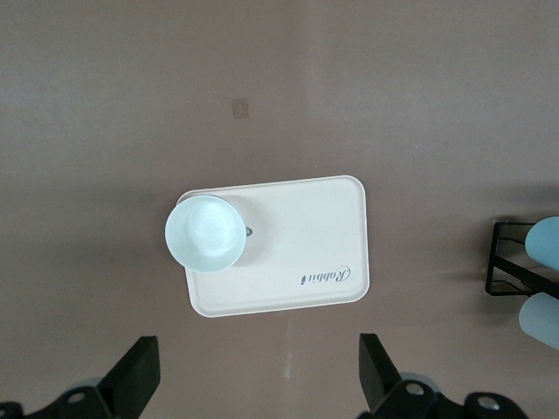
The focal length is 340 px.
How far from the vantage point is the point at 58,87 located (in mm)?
512

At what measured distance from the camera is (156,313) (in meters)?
0.588

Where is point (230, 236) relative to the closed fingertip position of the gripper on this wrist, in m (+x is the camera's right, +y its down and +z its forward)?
(-0.073, -0.024, 0.381)

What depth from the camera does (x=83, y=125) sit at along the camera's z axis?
52.4cm

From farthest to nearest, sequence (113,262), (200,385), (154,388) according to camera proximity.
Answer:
(200,385)
(113,262)
(154,388)

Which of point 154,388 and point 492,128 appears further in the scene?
point 492,128

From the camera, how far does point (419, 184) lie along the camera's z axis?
1.839 feet

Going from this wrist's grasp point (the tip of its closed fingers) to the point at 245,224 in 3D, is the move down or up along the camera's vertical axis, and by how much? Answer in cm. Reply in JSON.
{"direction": "up", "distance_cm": 4.3}

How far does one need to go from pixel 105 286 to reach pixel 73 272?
0.057 meters

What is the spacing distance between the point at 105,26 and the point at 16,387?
0.636 metres

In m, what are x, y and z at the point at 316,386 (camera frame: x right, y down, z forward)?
(0.064, 0.322, 0.626)

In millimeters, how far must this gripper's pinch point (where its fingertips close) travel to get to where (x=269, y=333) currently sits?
464

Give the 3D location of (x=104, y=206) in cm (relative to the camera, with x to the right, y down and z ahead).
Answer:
(-29.0, -1.1, 54.9)

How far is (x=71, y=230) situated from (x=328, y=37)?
515mm

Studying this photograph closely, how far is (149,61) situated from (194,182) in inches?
7.59

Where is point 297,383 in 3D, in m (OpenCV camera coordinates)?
(0.028, 0.315, 0.623)

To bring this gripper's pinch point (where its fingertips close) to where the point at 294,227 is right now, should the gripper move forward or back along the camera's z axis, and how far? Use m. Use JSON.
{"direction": "forward", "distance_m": 0.401}

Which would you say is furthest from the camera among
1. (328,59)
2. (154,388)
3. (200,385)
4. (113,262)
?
(200,385)

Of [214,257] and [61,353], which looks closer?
[214,257]

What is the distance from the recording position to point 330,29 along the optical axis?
0.510 meters

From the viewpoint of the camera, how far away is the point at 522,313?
52.0 centimetres

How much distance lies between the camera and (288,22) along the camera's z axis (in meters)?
0.506

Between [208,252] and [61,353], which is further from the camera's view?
[61,353]

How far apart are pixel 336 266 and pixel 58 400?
506mm

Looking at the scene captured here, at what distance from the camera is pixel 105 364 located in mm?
602

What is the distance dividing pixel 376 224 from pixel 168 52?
427 mm

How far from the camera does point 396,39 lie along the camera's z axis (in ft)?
1.693
